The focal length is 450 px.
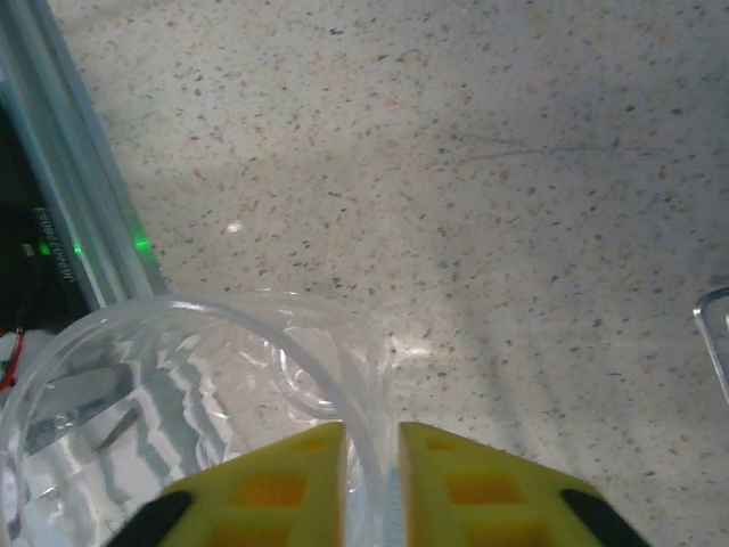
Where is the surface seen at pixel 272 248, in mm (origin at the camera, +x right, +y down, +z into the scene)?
(-47, -15, 226)

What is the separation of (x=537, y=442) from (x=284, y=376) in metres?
0.124

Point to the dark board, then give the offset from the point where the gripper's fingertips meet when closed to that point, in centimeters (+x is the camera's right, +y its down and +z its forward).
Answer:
(46, 245), offset (-17.4, -5.2, 14.5)

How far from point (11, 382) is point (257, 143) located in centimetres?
19.4

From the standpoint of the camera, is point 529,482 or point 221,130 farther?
point 221,130

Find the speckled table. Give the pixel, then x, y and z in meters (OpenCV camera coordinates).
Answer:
[478,171], at (0.052, -0.049, 0.206)

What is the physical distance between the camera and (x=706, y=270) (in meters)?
0.192

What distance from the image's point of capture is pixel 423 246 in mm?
213

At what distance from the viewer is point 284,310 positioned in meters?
0.220

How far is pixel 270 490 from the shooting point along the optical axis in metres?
0.072

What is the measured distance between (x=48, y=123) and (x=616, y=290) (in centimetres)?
30.4

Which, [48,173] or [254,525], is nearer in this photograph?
[254,525]

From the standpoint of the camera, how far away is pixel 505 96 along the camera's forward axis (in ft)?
0.662

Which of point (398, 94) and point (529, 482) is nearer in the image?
point (529, 482)

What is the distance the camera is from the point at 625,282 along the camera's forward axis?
0.198m

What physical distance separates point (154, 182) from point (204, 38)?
7.9 cm

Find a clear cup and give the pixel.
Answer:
[171,376]

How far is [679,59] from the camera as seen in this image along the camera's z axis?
18.8 cm

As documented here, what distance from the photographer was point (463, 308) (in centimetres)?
21.1

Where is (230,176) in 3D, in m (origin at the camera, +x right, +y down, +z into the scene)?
(-0.069, -0.052, 0.228)
